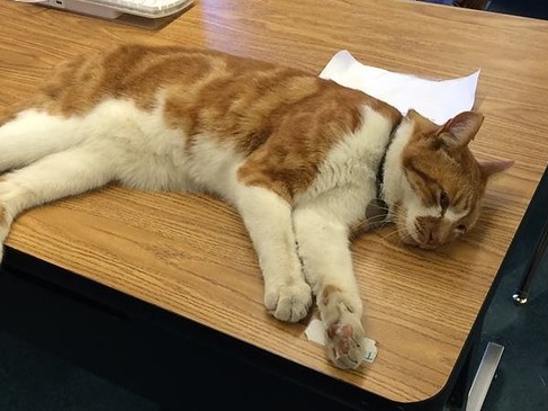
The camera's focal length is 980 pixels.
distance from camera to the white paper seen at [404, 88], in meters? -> 1.39
